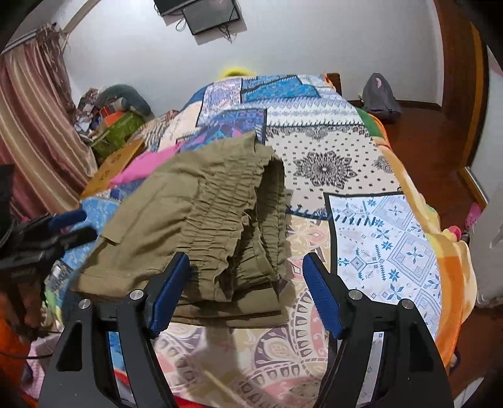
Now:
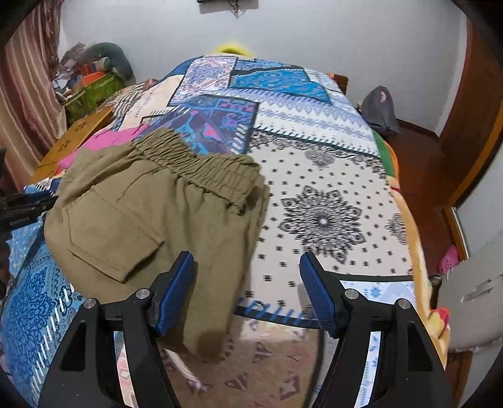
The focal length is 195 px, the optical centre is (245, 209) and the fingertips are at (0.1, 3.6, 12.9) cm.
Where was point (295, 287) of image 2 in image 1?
[308, 199]
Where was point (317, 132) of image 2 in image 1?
[311, 118]
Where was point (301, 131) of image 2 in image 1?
[300, 120]
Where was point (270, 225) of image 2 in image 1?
[287, 174]
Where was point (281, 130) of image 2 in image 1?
[286, 123]
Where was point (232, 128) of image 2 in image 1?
[251, 128]
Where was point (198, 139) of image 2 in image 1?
[229, 139]
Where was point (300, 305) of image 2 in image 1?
[313, 208]
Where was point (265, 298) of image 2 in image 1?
[289, 204]
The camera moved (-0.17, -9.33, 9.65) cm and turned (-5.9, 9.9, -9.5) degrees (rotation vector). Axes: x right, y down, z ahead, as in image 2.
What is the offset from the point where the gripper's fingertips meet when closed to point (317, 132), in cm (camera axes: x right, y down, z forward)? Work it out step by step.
Match in image 1: (311, 118)
Lens distortion: too large to triangulate
Estimated depth ≈ 29.3 cm
Right of the camera ≈ 12.0 cm
Down from the camera ≈ -12.9 cm
Offset = (right, down, depth) − fingertips = (12.0, -12.9, 29.3) − (0.1, 3.6, 12.9) = (11.9, -16.5, 16.4) cm
Would the fingertips close on that exact spot? no
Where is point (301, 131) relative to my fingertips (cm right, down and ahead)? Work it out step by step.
Match in image 1: (300, 120)
Lens distortion: too large to triangulate
Estimated depth ≈ 29.4 cm
Right of the camera ≈ 9.2 cm
Down from the camera ≈ -13.0 cm
Offset = (right, down, depth) − fingertips = (9.2, -13.0, 29.4) − (0.1, 3.6, 12.9) = (9.1, -16.6, 16.5) cm
Would the fingertips close on that exact spot? no
